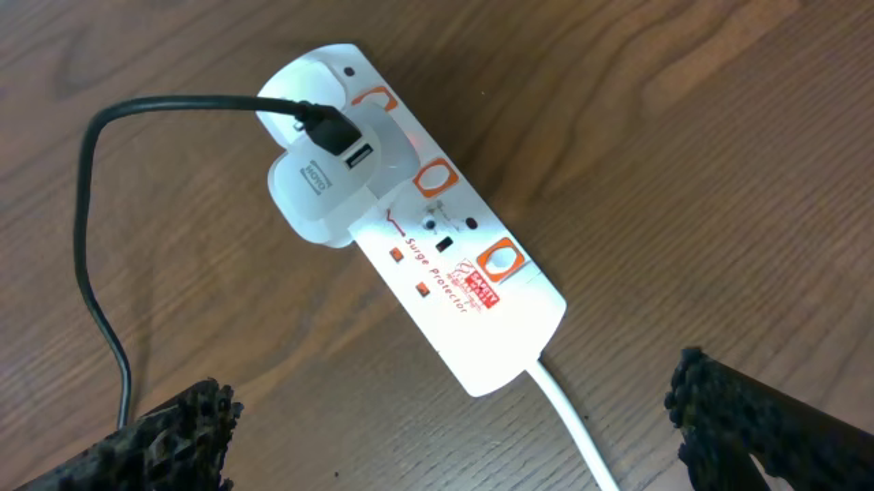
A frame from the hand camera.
the white adapter at x=322, y=184 left/right from fingers:
left 5 centimeters
remaining gripper advance to the socket at x=439, y=259:
13 centimeters
the white adapter at x=322, y=184 along-axis offset from the jaw tips:
12 centimeters
